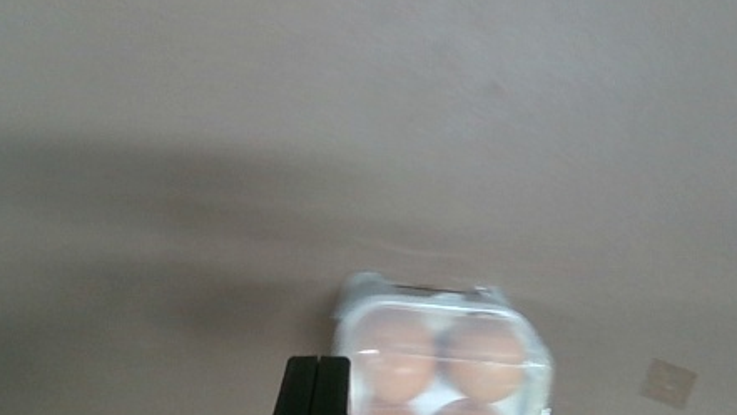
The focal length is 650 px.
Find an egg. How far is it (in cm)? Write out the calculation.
Location: (485, 350)
Edge pixels: (486, 315), (486, 400)
Size in the image = 400 - 315 = 85 px
True size ≈ 4.1 cm
Distance from the camera = focal length * true size / size in the image = 650 * 4.1 / 85 = 31.4 cm
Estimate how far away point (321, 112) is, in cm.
34.7
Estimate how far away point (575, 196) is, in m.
0.362
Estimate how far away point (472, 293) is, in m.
0.354
